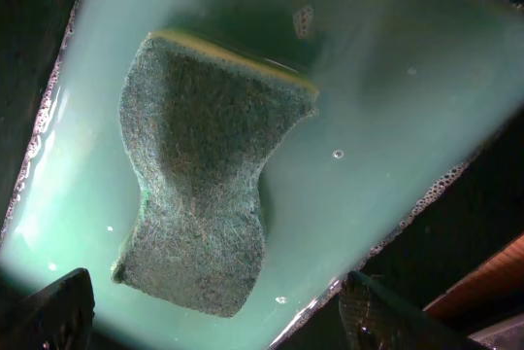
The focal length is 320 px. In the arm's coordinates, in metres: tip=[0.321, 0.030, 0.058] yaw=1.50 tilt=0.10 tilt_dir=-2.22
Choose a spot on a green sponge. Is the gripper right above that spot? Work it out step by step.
Green sponge: pixel (199, 175)
Going straight down, the gripper lands at: (224, 204)
Gap right in the picture: about -0.011 m
Gap up in the picture: about 0.015 m
Picture right, in the arm's axes = (cos(yaw), sin(yaw)) = (cos(1.50), sin(1.50)) = (0.071, 0.997)
Picture up, in the arm's axes = (-sin(yaw), cos(yaw)) = (-0.997, 0.071)
Move = gap right * picture right + gap up * picture up = -0.011 * (0.071, 0.997) + 0.015 * (-0.997, 0.071) = (-0.016, -0.010) m
Goal = tip + move = (0.321, 0.030) + (-0.016, -0.010) = (0.305, 0.020) m
Distance to move = sqrt((-0.016)^2 + (-0.010)^2) = 0.019 m
Lined up (within 0.02 m)? 0.019 < 0.02, so yes
